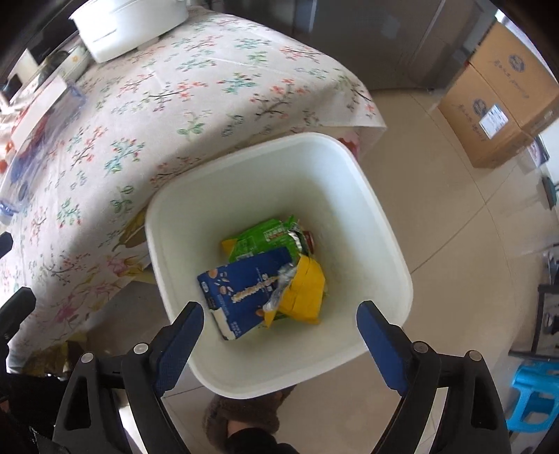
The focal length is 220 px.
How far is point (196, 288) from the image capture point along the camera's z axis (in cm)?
23.7

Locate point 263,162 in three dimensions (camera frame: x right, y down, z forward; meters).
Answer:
(-0.018, -0.089, 0.219)

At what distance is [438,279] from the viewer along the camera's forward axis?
457 millimetres

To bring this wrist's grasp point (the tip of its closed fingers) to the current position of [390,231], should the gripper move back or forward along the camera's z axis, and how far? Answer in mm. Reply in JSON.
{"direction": "forward", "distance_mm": 63}

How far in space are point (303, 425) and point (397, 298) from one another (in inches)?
16.37

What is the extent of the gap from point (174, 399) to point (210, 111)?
22.42 inches

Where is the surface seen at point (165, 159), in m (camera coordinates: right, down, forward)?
(-0.093, -0.070, 0.145)

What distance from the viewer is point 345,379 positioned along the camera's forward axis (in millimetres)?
403

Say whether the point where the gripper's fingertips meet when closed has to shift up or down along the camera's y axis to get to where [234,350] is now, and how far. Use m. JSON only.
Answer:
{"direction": "down", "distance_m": 0.091}

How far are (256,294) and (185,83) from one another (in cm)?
28.1

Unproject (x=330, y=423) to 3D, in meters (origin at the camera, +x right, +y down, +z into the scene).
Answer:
(0.120, 0.427, 0.378)

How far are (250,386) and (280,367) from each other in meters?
0.037

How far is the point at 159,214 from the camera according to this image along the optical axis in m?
0.188

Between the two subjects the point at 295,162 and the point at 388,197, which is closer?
the point at 295,162

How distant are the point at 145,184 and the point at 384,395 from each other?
24.42 inches

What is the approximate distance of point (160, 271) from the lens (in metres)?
0.174

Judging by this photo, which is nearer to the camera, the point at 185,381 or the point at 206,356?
the point at 206,356

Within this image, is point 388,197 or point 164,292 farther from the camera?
point 388,197

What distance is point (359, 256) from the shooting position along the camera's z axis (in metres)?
0.252

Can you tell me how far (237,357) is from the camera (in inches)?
8.76

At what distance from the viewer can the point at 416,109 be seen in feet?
1.879

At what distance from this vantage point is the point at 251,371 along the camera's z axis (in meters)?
0.192

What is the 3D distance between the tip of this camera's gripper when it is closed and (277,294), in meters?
0.186

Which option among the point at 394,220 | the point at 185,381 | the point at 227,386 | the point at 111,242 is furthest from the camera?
the point at 394,220

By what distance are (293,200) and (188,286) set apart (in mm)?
192

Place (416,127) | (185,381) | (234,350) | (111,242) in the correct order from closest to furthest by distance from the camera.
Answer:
(111,242)
(234,350)
(185,381)
(416,127)

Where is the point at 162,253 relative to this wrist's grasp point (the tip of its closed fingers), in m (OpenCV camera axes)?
(-0.114, -0.030, 0.055)
